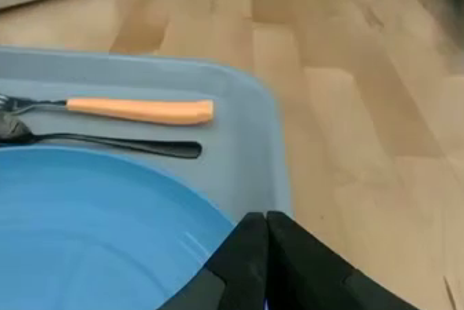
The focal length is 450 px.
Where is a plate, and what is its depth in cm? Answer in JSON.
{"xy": [33, 230], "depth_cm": 24.5}
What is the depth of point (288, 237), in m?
0.089
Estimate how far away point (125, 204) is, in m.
0.254
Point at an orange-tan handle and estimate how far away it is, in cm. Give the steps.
Pixel: (153, 112)
Endpoints: (67, 109), (212, 113)
Apparent span = sqrt((212 - 67)^2 + (113 - 109)^2) = 145 px
True span: about 11.1 cm
Depth = focal length * true span / apparent span = 450 * 11.1 / 145 = 34.4 cm
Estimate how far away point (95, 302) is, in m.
0.213
